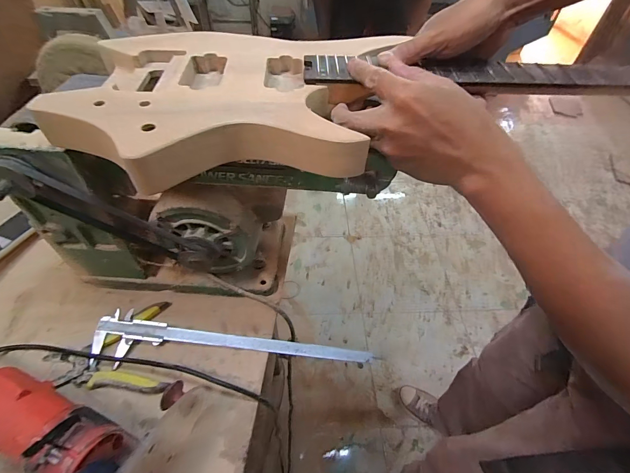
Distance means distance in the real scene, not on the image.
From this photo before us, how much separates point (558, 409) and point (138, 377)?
0.58m

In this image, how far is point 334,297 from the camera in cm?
132.3

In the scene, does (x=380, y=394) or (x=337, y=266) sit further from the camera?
(x=337, y=266)

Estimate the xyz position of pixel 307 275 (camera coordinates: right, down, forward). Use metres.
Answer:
(-0.034, 0.166, 1.386)

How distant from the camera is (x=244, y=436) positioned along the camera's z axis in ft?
1.27

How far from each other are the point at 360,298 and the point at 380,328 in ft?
0.48

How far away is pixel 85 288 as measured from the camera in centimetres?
49.5

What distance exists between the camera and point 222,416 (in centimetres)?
40.0

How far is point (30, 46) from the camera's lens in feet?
3.31

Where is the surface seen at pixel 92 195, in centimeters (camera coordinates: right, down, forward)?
(-23.9, -4.4, 34.6)

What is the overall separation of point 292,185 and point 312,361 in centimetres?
92.6

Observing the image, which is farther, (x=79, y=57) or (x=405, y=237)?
(x=405, y=237)

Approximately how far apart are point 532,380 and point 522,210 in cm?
51.4

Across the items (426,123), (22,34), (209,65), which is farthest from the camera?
(22,34)

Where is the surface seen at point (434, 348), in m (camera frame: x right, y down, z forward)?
(0.448, 0.418, 1.201)

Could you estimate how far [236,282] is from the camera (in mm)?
496

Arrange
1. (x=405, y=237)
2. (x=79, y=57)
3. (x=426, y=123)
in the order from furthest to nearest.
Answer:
1. (x=405, y=237)
2. (x=79, y=57)
3. (x=426, y=123)

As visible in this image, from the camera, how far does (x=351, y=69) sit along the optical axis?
319mm

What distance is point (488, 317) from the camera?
4.178 ft

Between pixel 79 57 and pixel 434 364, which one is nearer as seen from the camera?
pixel 79 57

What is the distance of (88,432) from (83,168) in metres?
0.27

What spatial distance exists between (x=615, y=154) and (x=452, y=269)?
1505 mm

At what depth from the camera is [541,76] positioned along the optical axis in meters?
0.33
